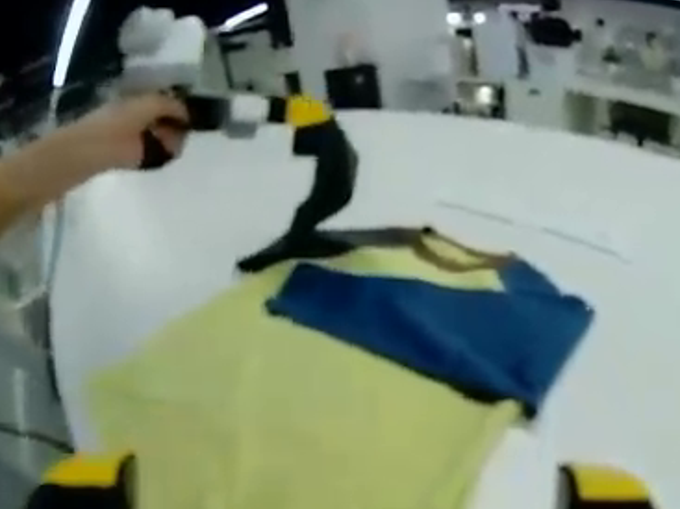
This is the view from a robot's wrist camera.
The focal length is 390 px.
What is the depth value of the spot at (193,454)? 256 millimeters
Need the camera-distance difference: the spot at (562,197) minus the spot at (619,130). -1864 millimeters
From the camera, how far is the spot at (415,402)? 274 millimeters
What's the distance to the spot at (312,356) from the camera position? 338 millimeters
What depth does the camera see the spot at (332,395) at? 294 millimeters
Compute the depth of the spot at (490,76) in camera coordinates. 2210 millimeters
